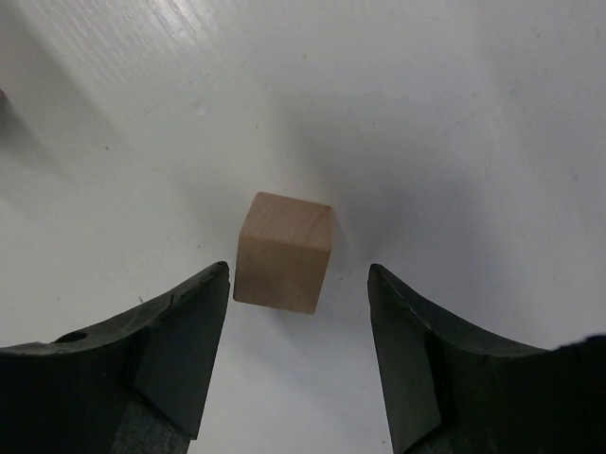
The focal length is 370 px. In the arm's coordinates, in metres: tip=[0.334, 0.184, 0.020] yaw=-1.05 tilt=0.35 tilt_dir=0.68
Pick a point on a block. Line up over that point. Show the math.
Block: at (285, 243)
Going straight down, the gripper lands at: (297, 271)
Error right in the picture ≈ -0.002 m
Error up in the picture ≈ 0.025 m
Picture right, in the arm's axes = (cos(yaw), sin(yaw)) = (cos(-1.05), sin(-1.05)) = (0.498, -0.867)
Picture up, in the arm's axes = (-sin(yaw), cos(yaw)) = (0.867, 0.498)
Move = error right × picture right + error up × picture up = -0.002 × (0.498, -0.867) + 0.025 × (0.867, 0.498) = (0.021, 0.014) m
New position = tip + move = (0.334, 0.184) + (0.021, 0.014) = (0.355, 0.198) m
Length of the move = √(0.021² + 0.014²) = 0.025 m
Lined up before the move (within 0.02 m)? 0.025 ≥ 0.02, so no
